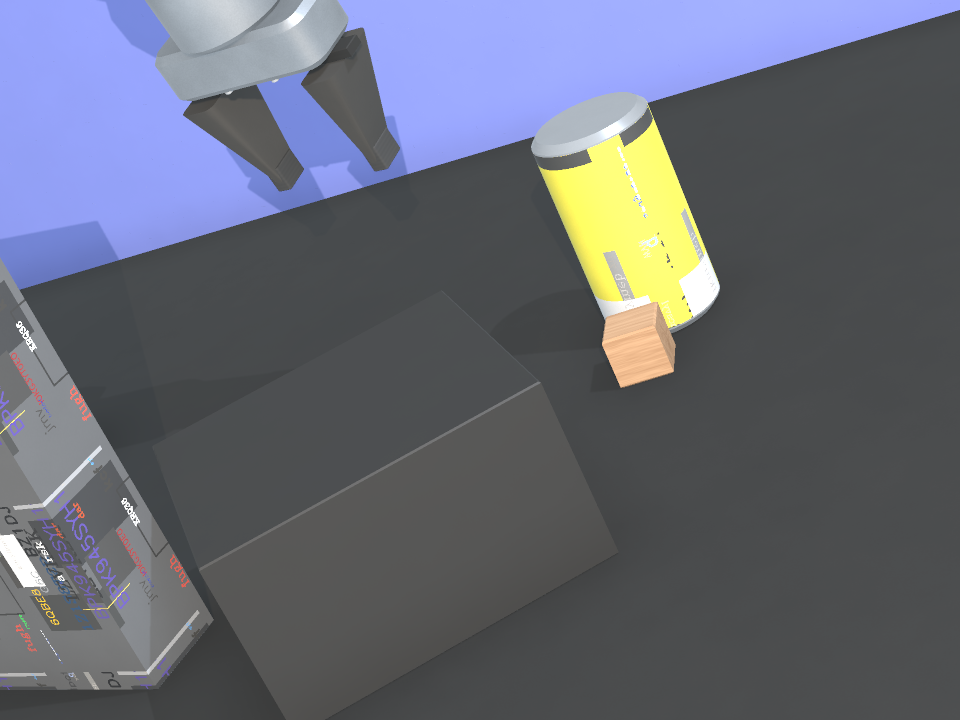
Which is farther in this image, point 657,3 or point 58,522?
point 657,3

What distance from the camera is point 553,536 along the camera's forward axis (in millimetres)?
766

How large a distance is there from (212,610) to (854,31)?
0.63 meters

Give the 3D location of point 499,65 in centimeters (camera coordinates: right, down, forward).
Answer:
(1.5, -22.1, 130.6)

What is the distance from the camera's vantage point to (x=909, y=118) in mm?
1067

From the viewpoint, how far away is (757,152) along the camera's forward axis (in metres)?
1.12

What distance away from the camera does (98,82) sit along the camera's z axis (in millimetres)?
1409

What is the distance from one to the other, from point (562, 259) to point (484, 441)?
373mm

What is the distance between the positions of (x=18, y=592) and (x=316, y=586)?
0.19m

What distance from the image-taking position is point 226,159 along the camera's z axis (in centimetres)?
141.5

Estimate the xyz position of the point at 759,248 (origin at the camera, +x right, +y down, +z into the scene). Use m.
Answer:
(0.159, -0.064, 0.994)

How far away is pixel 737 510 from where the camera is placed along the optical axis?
77.0 centimetres

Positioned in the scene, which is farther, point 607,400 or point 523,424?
point 607,400

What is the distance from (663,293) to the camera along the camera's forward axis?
932 mm

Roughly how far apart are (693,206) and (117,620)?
0.46 metres

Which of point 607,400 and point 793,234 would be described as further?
point 793,234

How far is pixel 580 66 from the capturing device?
1289 millimetres

